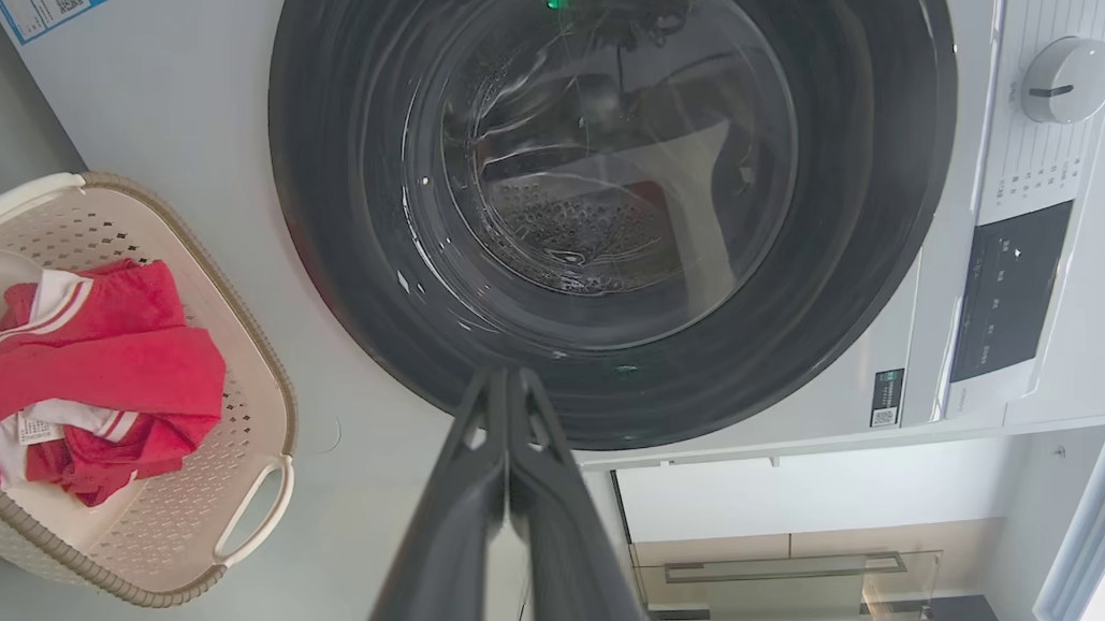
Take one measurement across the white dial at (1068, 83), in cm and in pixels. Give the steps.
Actual size ≈ 4.6 cm
Edges: (1065, 123), (1072, 36)
Size in pixels = √((1072 - 1065)² + (123 - 36)²) = 87 px
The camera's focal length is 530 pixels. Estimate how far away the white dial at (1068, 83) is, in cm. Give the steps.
Depth = focal length × actual size / size in pixels = 530 × 4.6 / 87 = 28.0 cm
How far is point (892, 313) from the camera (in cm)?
35.6
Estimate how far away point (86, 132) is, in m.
0.414
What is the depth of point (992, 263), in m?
0.335
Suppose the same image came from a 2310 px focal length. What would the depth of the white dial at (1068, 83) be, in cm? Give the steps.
Depth = focal length × actual size / size in pixels = 2310 × 4.6 / 87 = 122.1 cm
